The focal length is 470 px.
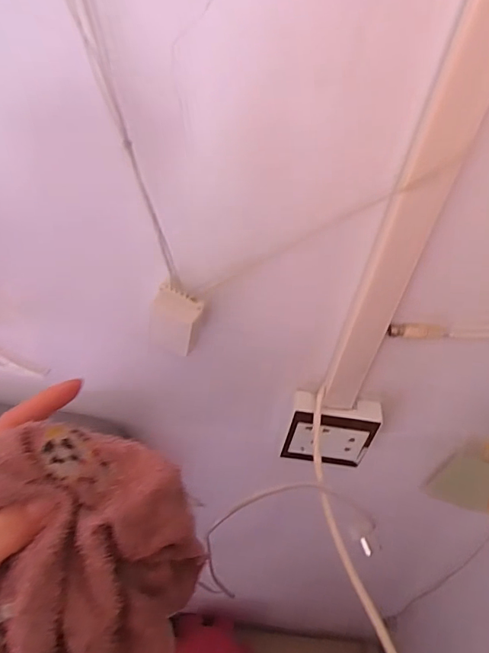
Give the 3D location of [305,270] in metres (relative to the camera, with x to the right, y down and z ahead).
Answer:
(0.048, -0.045, 0.367)

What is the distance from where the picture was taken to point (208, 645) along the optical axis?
828 mm

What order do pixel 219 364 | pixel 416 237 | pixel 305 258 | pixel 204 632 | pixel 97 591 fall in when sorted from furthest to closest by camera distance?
pixel 204 632
pixel 219 364
pixel 305 258
pixel 416 237
pixel 97 591

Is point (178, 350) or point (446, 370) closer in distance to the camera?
point (178, 350)

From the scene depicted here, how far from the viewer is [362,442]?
18.27 inches

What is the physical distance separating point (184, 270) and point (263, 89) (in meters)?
0.139

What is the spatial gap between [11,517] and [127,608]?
81 mm

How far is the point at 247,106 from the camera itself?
28.8 centimetres

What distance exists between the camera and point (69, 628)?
24.4cm

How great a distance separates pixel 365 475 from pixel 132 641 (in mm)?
489

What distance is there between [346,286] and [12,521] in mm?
271

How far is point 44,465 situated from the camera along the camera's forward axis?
24.9 cm

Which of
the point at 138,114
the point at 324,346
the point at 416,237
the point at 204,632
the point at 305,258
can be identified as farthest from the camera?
the point at 204,632

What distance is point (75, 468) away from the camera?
0.254 metres

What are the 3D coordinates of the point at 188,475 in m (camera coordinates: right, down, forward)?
(-0.063, 0.168, 0.530)

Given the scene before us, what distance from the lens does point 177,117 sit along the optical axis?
0.940ft

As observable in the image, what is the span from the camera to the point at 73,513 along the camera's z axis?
24.9 cm

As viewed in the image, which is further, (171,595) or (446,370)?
(446,370)

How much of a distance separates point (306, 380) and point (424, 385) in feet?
0.471

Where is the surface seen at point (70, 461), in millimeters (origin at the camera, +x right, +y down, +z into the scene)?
(-94, 73, 253)

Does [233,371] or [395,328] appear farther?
[233,371]

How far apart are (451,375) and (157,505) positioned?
355mm

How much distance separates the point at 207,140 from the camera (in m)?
0.301
